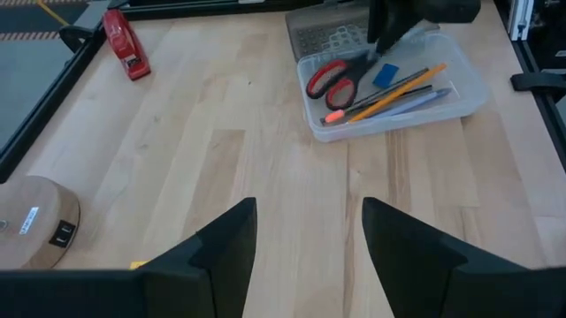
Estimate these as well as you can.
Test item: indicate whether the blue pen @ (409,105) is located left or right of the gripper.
Confirmed: right.
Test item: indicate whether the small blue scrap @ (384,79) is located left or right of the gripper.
Confirmed: right.
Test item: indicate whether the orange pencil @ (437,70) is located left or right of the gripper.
Confirmed: right.
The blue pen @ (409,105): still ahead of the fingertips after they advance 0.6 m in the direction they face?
no
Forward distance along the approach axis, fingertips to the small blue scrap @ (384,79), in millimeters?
Approximately 320 mm.
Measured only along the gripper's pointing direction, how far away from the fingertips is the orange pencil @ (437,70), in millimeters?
About 312 mm.
